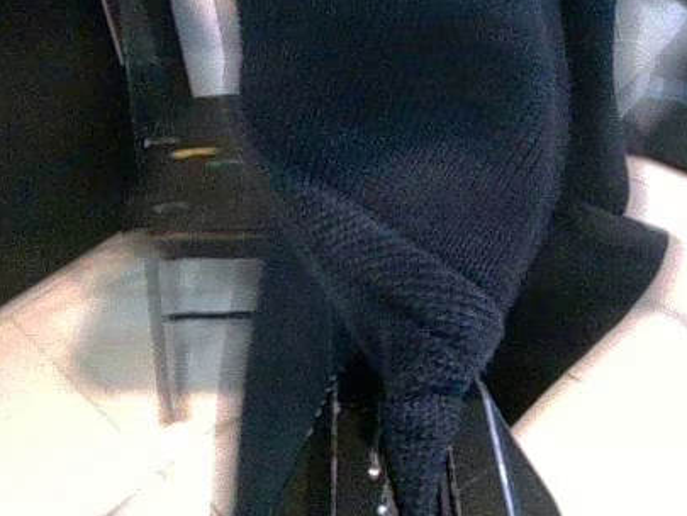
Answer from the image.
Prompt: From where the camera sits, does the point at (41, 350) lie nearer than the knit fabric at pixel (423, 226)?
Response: No

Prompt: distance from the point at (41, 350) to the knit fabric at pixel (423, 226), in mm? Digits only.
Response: 1160

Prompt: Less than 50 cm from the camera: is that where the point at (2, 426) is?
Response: No

